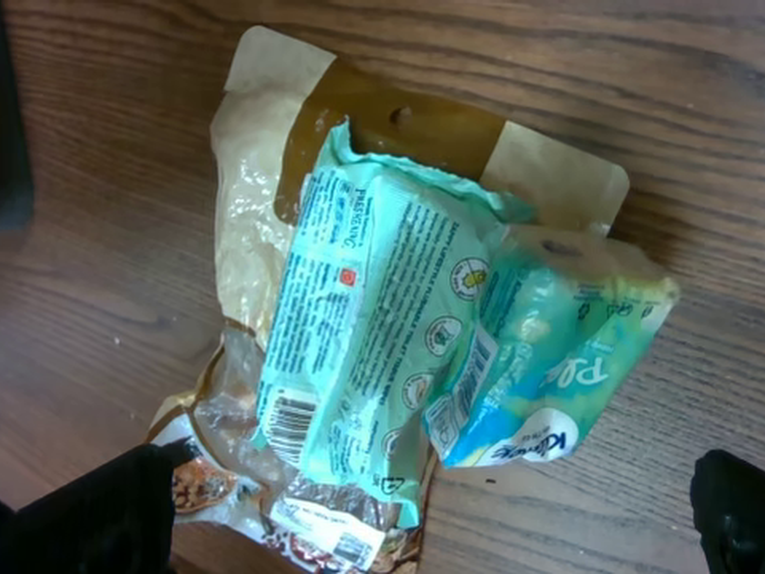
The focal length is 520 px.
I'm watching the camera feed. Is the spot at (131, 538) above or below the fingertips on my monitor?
below
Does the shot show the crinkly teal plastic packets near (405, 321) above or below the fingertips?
above
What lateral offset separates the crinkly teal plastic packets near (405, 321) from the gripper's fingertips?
left by 1.3 cm
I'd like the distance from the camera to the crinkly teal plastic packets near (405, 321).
15.9 cm
